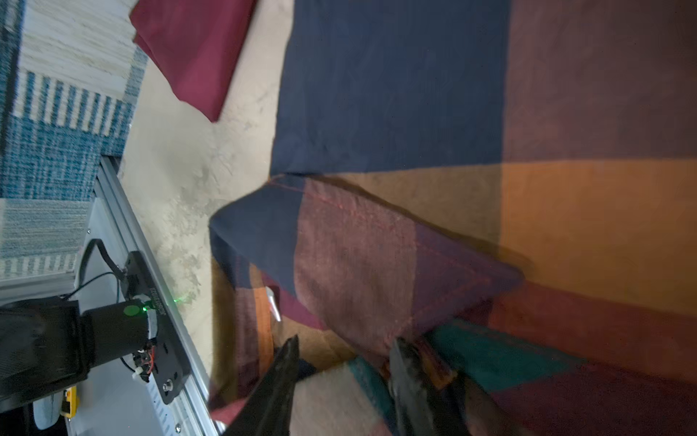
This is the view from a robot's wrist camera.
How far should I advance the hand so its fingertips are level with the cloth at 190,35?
Looks like 22.7 centimetres.

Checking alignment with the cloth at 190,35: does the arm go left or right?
Hmm, left.

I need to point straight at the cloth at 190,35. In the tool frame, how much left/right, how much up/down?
It's 14.7 centimetres left and 12.7 centimetres up.

